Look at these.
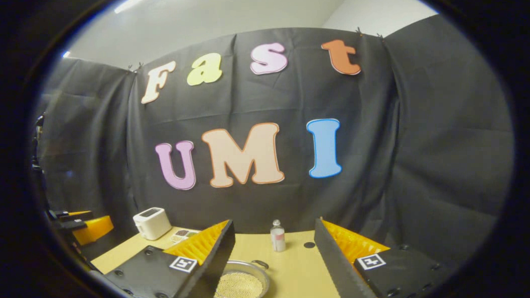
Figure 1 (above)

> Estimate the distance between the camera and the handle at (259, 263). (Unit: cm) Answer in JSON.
{"result_cm": 46.9}
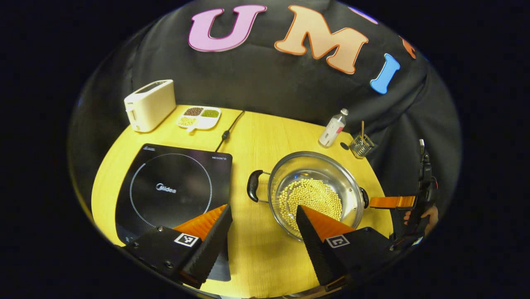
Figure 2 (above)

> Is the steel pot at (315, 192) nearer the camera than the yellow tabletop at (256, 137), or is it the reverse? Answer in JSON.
{"result": "steel pot"}
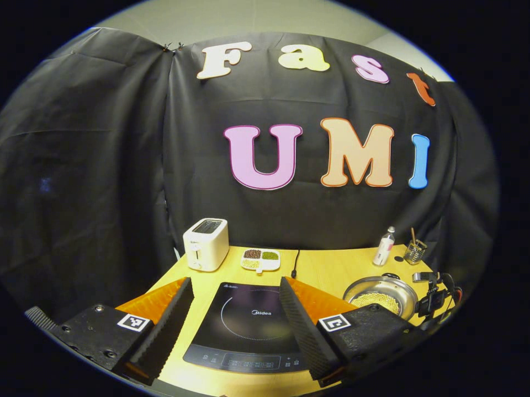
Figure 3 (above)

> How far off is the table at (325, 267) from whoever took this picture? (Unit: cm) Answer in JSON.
{"result_cm": 61.5}
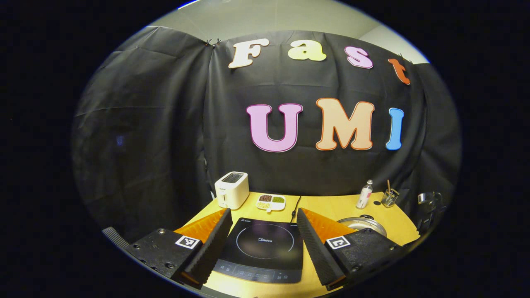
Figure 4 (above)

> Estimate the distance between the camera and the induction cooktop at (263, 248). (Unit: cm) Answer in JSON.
{"result_cm": 32.2}
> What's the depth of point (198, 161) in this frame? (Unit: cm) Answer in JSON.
{"result_cm": 84.1}
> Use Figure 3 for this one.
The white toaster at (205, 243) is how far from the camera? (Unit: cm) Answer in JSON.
{"result_cm": 56.5}
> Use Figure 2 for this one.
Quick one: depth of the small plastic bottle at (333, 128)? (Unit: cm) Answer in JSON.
{"result_cm": 41.5}
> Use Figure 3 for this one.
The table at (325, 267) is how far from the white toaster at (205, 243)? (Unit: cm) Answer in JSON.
{"result_cm": 46.6}
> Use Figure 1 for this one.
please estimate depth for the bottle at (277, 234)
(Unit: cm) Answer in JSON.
{"result_cm": 59.3}
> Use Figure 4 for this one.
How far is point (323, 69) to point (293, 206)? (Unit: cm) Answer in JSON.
{"result_cm": 87.5}
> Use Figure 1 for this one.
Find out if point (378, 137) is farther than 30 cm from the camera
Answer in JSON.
{"result": true}
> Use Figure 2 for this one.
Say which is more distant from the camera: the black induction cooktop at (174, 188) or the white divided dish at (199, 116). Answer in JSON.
{"result": "white divided dish"}
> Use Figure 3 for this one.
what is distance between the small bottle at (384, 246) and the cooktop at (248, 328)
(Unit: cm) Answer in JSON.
{"result_cm": 56.7}
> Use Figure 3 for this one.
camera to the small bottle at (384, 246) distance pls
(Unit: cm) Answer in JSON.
{"result_cm": 54.3}
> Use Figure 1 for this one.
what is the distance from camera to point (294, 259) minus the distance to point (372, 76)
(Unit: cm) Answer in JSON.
{"result_cm": -13.5}
